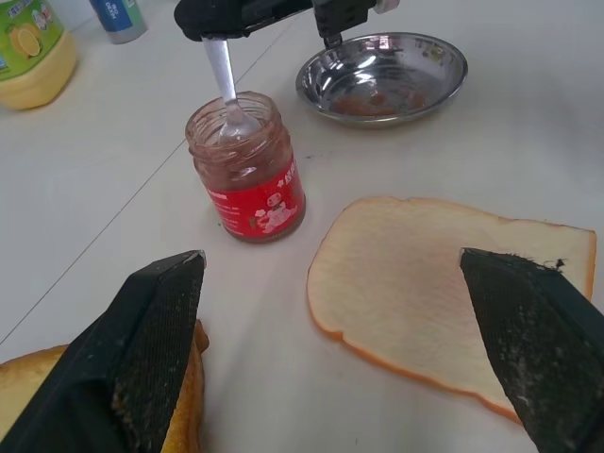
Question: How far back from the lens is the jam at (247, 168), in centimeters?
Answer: Around 19.9 centimeters.

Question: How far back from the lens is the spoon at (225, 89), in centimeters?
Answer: Around 20.5 centimeters.

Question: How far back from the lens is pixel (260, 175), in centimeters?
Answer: Around 20.2 centimeters.

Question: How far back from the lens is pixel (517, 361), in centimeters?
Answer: Around 7.6 centimeters.

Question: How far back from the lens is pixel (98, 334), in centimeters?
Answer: Around 6.2 centimeters.

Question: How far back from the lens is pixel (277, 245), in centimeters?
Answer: Around 24.0 centimeters.

